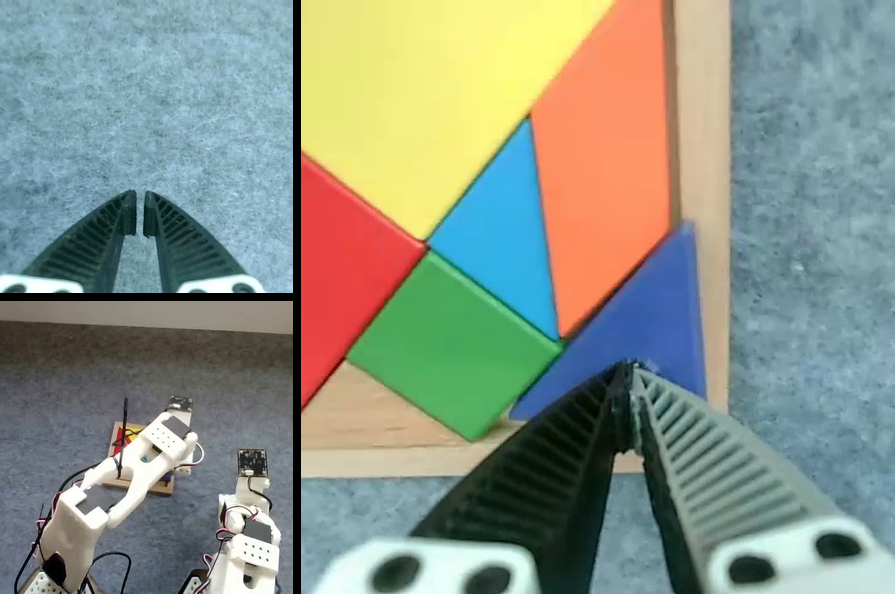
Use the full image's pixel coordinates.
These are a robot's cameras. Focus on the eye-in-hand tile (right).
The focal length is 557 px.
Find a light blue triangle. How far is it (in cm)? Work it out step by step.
Location: (499, 243)
Edge pixels: (430, 245), (544, 229)
Size in the image = sqrt((544 - 430)^2 + (245 - 229)^2) = 115 px
Physical size ≈ 2.3 cm
Depth = focal length * physical size / size in the image = 557 * 2.3 / 115 = 11.1 cm
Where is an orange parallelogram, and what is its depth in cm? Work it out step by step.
Location: (606, 162)
Edge pixels: (597, 26), (605, 296)
Size in the image = sqrt((605 - 597)^2 + (296 - 26)^2) = 270 px
Physical size ≈ 5.2 cm
Depth = focal length * physical size / size in the image = 557 * 5.2 / 270 = 10.7 cm
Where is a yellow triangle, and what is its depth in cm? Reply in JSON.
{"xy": [426, 87], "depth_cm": 10.2}
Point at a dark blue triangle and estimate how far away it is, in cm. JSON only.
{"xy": [655, 316], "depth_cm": 12.1}
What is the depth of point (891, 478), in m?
0.148
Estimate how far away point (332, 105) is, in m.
0.103
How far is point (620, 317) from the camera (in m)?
0.121
